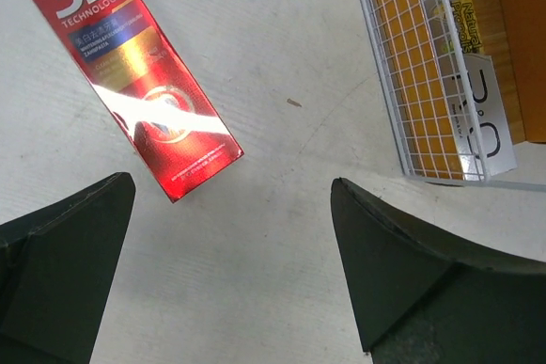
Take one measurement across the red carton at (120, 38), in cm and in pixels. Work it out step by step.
Real size: about 5.3 cm
Edge pixels: (79, 67), (151, 17)
Apparent size = sqrt((151 - 79)^2 + (67 - 17)^2) = 88 px
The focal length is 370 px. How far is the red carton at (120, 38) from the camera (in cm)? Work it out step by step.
Depth = focal length * real size / apparent size = 370 * 5.3 / 88 = 22.3 cm
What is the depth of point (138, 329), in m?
0.260
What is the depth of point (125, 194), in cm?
14.2
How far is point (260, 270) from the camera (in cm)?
27.7
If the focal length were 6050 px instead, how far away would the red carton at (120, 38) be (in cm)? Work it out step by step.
Depth = focal length * real size / apparent size = 6050 * 5.3 / 88 = 364.4 cm
